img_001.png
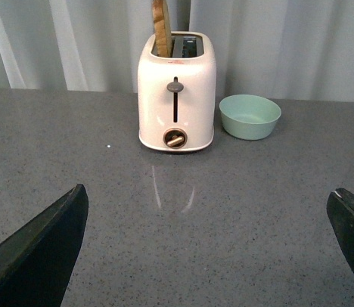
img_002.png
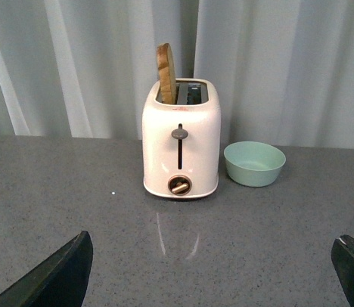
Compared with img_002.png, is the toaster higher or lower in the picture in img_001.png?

Higher.

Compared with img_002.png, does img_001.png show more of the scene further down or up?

Down.

